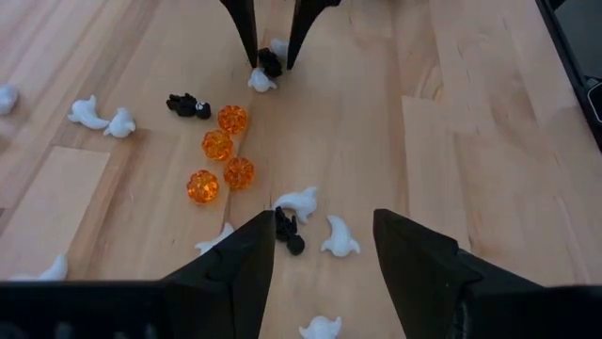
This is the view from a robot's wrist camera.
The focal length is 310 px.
Prompt: With x right, y down, z forward as the camera axes, give the position of the black trinket relative to the gripper's fingertips in meters.
Response: (-0.021, 0.021, 0.099)

Prompt: Describe the white ghost's position with the gripper's fingertips as the reference point: three values x, y, z in meters, camera axes x right, y down, z forward.
Response: (0.015, 0.026, 0.101)

